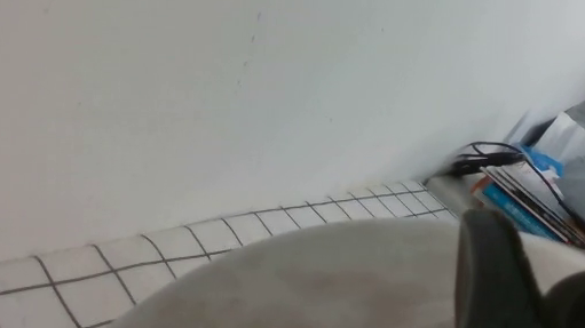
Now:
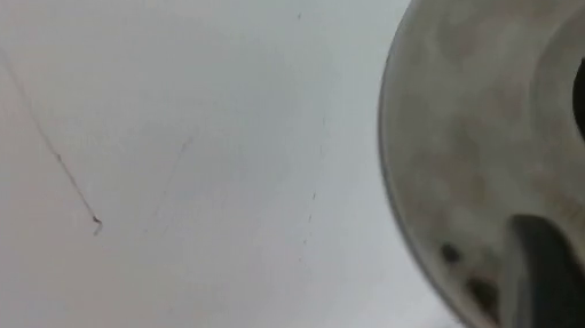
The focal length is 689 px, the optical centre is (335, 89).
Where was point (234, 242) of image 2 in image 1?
[162, 43]
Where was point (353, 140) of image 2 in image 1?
out of view
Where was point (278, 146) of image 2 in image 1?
out of view
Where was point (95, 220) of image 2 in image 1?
out of view
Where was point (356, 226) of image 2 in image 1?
[310, 53]
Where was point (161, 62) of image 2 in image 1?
out of view
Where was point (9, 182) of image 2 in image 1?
out of view
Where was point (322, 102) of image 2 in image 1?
out of view
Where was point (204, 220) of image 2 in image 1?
[123, 10]
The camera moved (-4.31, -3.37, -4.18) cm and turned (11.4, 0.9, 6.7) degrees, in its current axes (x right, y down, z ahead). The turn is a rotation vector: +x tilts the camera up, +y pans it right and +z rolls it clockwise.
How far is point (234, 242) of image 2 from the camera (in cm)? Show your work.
Same point in image 1: (162, 43)
Lens distortion: small
Without the rotation = (162, 43) rotated by (-11.4, -0.9, -6.7) degrees = (153, 202)
Parallax in x = 153 - 234 = -81 px
Pixels from centre = 153 - 335 = -182 px
Depth = (focal length × move right - pixels from centre × move ahead) / parallax = (689 × (-4.31) - (-182) × (-4.18)) / (-81) = (-2969.59 - 760.76) / (-81) = -3730.35 / (-81) = 46.1 cm
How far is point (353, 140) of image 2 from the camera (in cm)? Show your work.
Same point in image 1: out of view, so can't triangulate
Depth by eye ≈ 50.6 cm
